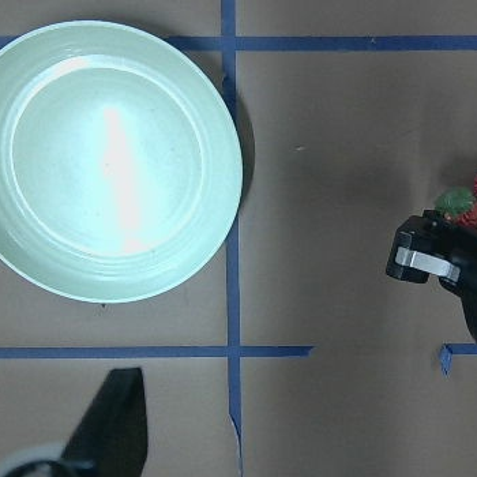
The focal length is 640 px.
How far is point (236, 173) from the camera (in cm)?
44.5
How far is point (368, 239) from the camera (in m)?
0.484
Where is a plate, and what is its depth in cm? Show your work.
Position in the image: (97, 157)
Endpoints: (97, 22), (97, 301)
Size in the image = 301 - 22 = 279 px
Actual size ≈ 19.6 cm
Depth = focal length * actual size / size in the image = 640 * 19.6 / 279 = 45.0 cm
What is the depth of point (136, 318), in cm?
50.0
